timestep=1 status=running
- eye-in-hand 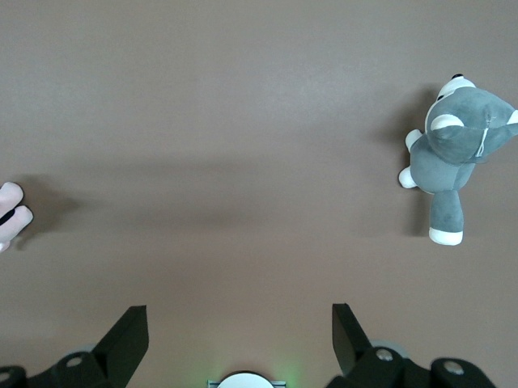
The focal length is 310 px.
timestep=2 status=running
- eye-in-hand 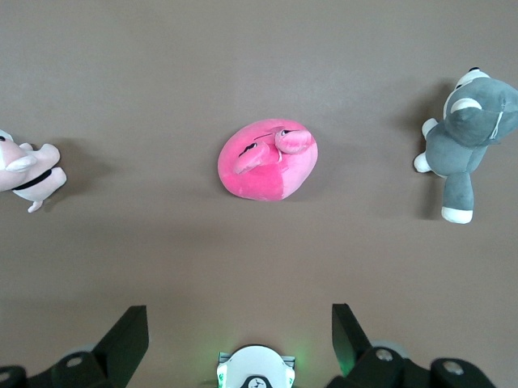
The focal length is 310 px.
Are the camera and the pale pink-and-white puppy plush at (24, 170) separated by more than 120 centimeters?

no

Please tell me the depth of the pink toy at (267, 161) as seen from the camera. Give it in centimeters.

50.6

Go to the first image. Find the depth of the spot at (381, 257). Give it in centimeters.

65.6

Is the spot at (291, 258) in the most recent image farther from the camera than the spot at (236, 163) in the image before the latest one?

yes

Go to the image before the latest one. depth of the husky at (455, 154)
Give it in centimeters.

47.8

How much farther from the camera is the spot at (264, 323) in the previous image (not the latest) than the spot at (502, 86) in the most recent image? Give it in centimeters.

19.3

